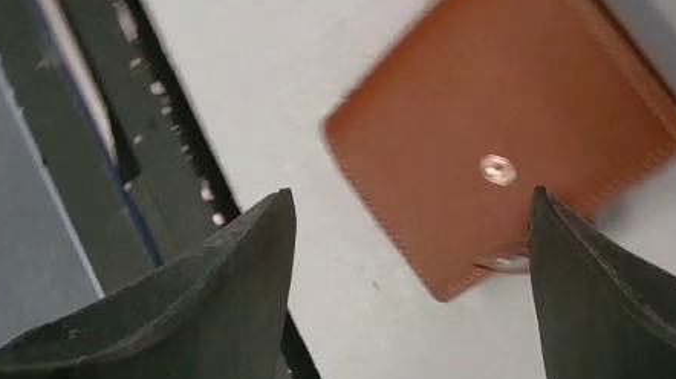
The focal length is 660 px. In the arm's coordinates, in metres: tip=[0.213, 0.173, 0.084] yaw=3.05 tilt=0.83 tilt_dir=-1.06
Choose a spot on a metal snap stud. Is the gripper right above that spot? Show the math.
Metal snap stud: pixel (499, 170)
Where the gripper would land: (509, 152)
Error right in the picture ≈ -0.003 m
Error up in the picture ≈ -0.006 m
Picture right, in the arm's axes = (cos(yaw), sin(yaw)) = (cos(3.05), sin(3.05)) = (-0.996, 0.091)
Picture up, in the arm's axes = (-sin(yaw), cos(yaw)) = (-0.091, -0.996)
Move = error right · picture right + error up · picture up = -0.003 · (-0.996, 0.091) + (-0.006) · (-0.091, -0.996) = (0.004, 0.006) m
Target = tip + move = (0.213, 0.173) + (0.004, 0.006) = (0.217, 0.179) m
Distance to move = √(0.004² + 0.006²) = 0.007 m
Lined up (within 0.02 m)? 0.007 < 0.02, so yes
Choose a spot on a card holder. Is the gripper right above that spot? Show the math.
Card holder: pixel (517, 101)
Where the gripper would land: (509, 152)
Error right in the picture ≈ 0.002 m
Error up in the picture ≈ 0.015 m
Picture right, in the arm's axes = (cos(yaw), sin(yaw)) = (cos(3.05), sin(3.05)) = (-0.996, 0.091)
Picture up, in the arm's axes = (-sin(yaw), cos(yaw)) = (-0.091, -0.996)
Move = error right · picture right + error up · picture up = 0.002 · (-0.996, 0.091) + 0.015 · (-0.091, -0.996) = (-0.003, -0.015) m
Target = tip + move = (0.213, 0.173) + (-0.003, -0.015) = (0.210, 0.158) m
Distance to move = √((-0.003)² + (-0.015)²) = 0.015 m
Lined up (within 0.02 m)? 0.015 < 0.02, so yes
